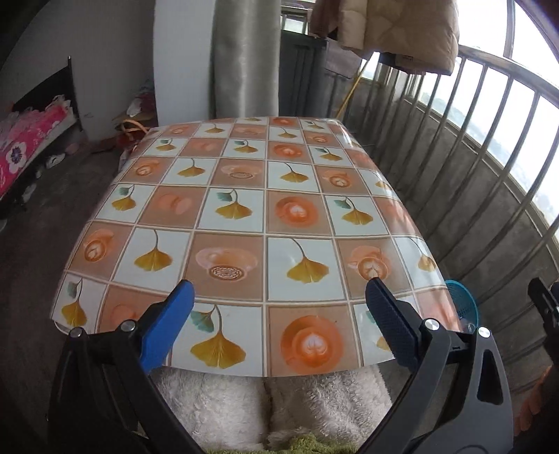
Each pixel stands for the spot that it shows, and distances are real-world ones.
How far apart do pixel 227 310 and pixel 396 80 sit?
1683 millimetres

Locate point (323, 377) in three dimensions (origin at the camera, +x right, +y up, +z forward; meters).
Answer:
(0.051, -0.185, 0.204)

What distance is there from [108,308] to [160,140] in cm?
43.2

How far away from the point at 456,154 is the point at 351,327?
1046mm

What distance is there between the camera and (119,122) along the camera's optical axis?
90.8cm

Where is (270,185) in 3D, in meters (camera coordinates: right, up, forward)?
(-0.017, 0.064, 0.375)

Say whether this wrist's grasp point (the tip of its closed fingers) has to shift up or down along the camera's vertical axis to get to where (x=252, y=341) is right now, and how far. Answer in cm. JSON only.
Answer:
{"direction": "down", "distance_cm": 8.5}

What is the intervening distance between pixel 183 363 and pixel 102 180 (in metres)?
1.499

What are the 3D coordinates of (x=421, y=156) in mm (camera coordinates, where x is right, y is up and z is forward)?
(808, 379, 997)

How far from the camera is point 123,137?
99.7 cm

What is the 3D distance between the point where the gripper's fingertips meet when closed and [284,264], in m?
0.136

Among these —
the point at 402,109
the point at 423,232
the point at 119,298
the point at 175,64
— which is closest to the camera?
the point at 119,298

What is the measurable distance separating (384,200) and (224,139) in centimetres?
39.1

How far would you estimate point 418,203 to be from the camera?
1.045m

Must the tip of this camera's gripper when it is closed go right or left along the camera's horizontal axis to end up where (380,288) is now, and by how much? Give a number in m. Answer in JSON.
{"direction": "right", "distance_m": 0.048}

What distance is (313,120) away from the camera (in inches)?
26.25

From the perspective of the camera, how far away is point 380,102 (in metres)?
1.366

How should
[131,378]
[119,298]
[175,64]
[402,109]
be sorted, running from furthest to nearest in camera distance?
1. [402,109]
2. [175,64]
3. [119,298]
4. [131,378]

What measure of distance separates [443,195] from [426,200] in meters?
0.110

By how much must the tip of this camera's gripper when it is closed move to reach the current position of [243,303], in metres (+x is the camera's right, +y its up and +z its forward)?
(-0.040, -0.054, 0.092)

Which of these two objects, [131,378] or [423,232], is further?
[423,232]

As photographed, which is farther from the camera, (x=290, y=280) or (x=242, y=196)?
(x=242, y=196)

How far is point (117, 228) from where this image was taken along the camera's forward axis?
10.26 inches

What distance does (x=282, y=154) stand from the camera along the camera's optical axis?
0.464 meters

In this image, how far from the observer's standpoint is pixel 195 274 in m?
0.237

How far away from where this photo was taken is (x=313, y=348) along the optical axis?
0.193 meters

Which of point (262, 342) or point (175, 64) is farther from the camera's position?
point (175, 64)
